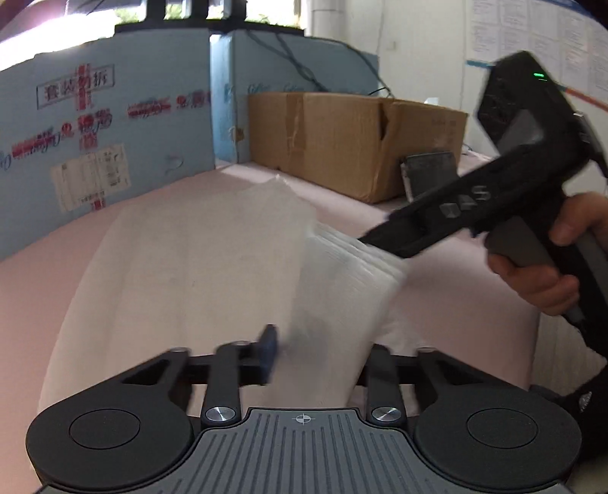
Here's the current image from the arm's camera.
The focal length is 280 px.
<question>Work out how far the surface at <115, 257> is from the camera's viewpoint. Report lengths in cm.</question>
<answer>about 25.3 centimetres</answer>
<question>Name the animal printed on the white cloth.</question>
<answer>No animal; the cloth is plain.</answer>
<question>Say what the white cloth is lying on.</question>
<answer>The white cloth is lying on a pink tabletop.</answer>
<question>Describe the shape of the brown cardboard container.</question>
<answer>It is a rectangular box.</answer>
